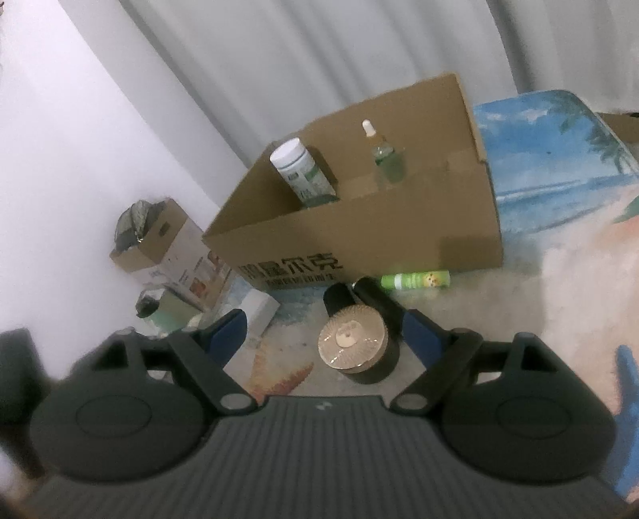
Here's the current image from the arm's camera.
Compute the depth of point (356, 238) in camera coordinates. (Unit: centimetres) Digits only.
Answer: 25.7
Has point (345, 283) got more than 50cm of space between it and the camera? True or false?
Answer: false
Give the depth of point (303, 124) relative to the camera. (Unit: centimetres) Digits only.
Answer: 115.9
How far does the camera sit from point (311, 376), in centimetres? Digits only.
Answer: 26.5
